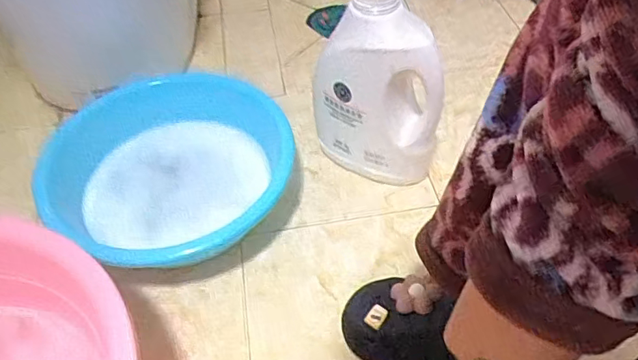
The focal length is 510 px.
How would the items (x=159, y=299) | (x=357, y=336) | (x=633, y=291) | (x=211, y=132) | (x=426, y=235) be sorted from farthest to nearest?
(x=211, y=132)
(x=159, y=299)
(x=357, y=336)
(x=426, y=235)
(x=633, y=291)

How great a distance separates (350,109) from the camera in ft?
2.503

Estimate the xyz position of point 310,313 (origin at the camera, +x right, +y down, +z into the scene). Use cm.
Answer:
(-1.2, 18.1, 70.0)

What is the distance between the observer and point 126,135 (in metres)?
0.853

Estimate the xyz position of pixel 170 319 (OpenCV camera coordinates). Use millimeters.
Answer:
(-198, 187, 690)

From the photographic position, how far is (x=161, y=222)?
79.3 centimetres

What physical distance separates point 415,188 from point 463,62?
0.379m

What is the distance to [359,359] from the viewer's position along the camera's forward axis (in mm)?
643

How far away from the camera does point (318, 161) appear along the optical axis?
880 mm

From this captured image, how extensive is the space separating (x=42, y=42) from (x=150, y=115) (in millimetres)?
287

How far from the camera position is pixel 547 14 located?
0.330 m

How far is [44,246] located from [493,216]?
473 millimetres

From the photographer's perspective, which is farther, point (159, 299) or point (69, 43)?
point (69, 43)

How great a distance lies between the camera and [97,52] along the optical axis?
39.55 inches

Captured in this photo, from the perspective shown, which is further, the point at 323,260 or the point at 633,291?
the point at 323,260

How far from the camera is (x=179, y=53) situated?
108.7cm

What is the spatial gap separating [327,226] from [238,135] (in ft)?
0.738

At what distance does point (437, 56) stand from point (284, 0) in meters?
0.690

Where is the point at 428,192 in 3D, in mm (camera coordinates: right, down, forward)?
(173, 19, 819)

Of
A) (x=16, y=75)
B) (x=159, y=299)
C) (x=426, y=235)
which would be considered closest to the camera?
(x=426, y=235)

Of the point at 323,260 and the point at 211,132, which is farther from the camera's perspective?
the point at 211,132

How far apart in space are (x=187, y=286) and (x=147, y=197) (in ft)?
0.560

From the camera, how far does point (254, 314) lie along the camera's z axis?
2.273ft
